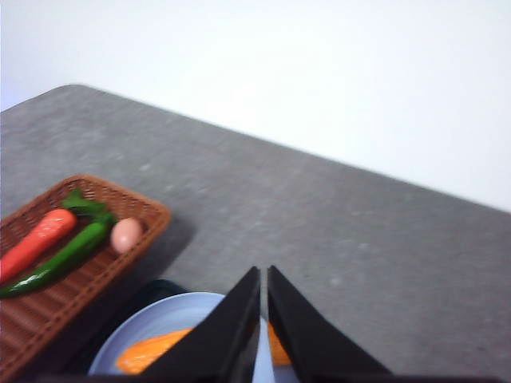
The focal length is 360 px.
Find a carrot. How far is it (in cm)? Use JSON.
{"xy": [59, 221], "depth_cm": 50.1}
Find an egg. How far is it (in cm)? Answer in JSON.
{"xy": [126, 231], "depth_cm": 49.1}
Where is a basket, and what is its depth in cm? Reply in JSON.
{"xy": [33, 317], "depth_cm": 42.9}
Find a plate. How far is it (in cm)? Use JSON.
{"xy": [180, 311], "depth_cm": 43.9}
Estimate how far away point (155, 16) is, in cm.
73.1
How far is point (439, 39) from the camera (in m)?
0.52
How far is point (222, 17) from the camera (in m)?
0.67
